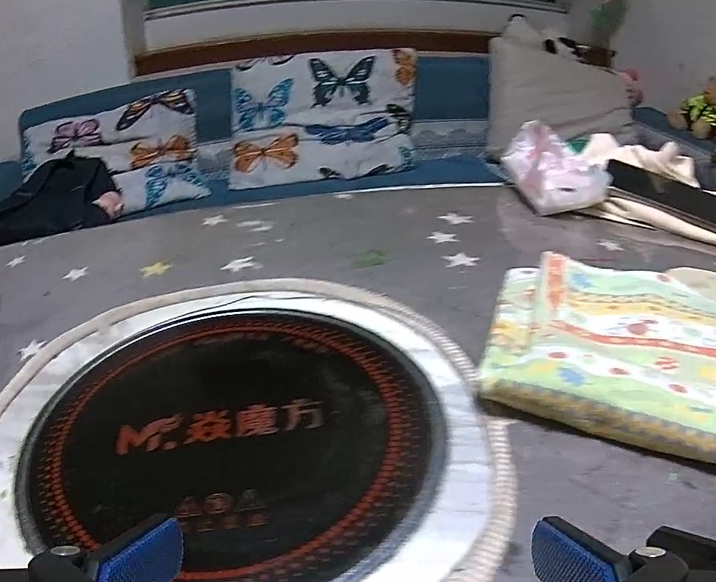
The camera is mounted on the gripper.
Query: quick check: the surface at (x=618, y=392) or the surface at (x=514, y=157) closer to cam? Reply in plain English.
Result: It looks like the surface at (x=618, y=392) is nearer.
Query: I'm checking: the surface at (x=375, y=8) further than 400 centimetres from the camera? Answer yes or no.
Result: no
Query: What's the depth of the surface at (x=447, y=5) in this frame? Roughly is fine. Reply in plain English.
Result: That's 234 centimetres.
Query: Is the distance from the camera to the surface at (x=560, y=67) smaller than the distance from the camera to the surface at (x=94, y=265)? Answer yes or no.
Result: no
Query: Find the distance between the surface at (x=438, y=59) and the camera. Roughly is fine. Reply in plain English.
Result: I'd say 181 centimetres.
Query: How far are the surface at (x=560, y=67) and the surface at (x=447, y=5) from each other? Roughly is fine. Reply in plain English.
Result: ~79 centimetres
